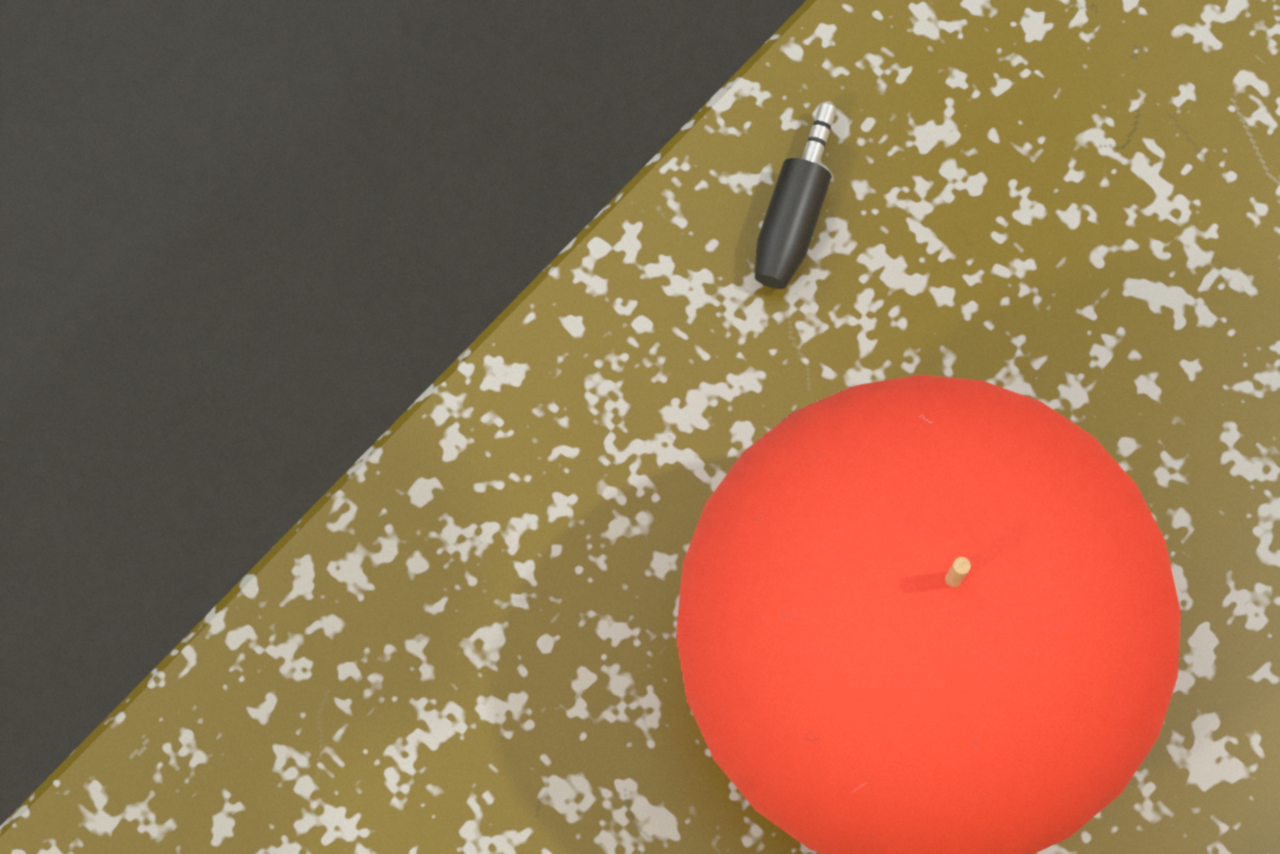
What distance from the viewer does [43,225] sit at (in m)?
1.419

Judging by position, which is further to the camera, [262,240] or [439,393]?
[262,240]

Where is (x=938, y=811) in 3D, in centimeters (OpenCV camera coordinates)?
(4.6, 5.9, 36.1)

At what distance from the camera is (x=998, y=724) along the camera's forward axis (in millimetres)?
355

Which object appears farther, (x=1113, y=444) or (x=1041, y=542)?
(x=1113, y=444)

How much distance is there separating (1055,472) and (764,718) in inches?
2.34

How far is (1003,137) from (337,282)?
0.985m

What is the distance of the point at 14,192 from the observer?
1.425m

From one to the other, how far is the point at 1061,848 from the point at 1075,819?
51 millimetres

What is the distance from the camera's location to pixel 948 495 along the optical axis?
361mm

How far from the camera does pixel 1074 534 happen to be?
0.362 meters

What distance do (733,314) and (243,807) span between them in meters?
0.129

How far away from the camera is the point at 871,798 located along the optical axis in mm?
362

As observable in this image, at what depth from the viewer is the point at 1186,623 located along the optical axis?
1.417ft

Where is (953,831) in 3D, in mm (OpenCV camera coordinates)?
(49, 63, 364)

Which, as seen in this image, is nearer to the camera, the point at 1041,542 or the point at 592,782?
the point at 1041,542

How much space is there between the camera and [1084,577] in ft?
1.181
